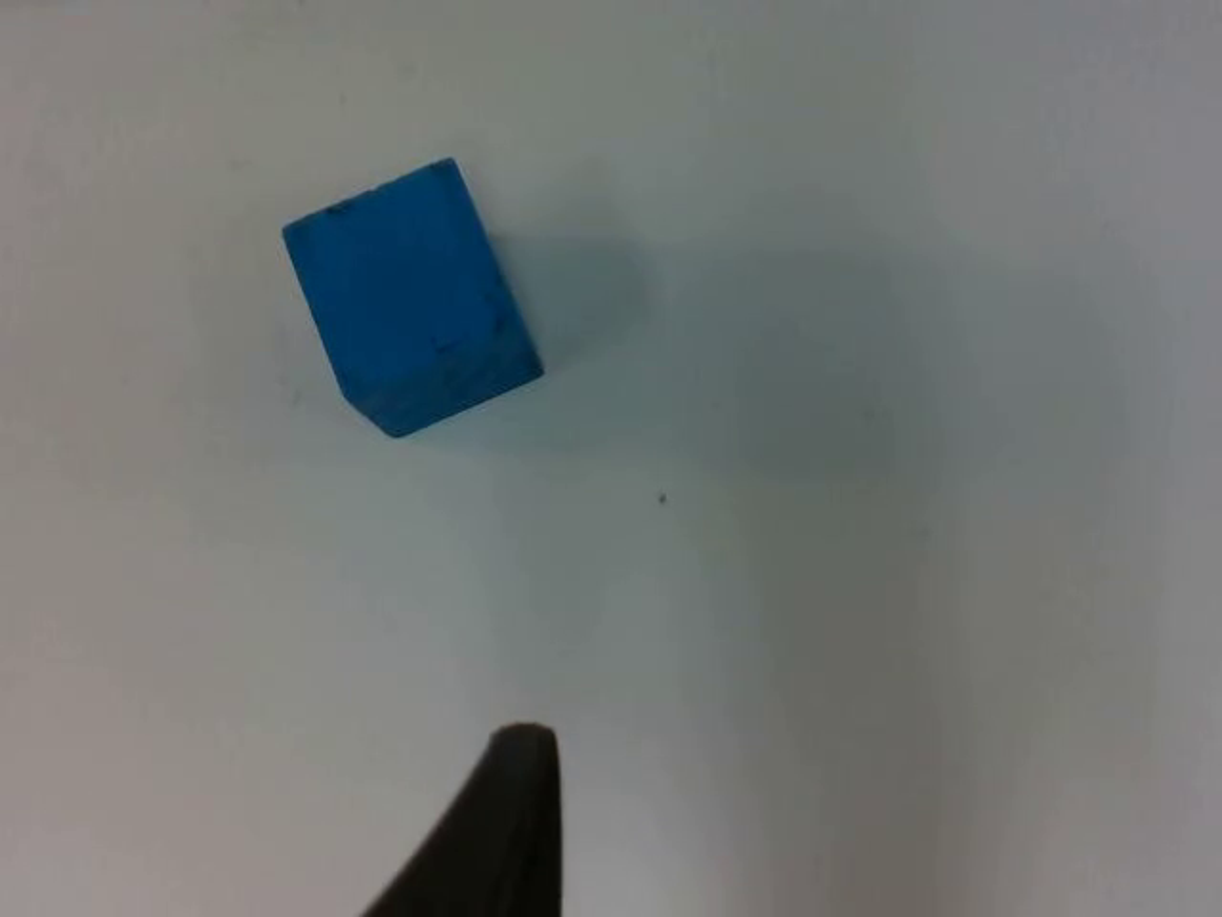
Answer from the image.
How wide is the block, so I know how far to open the claw?
A: 158 millimeters
B: 49 millimeters
C: 88 millimeters
Answer: B
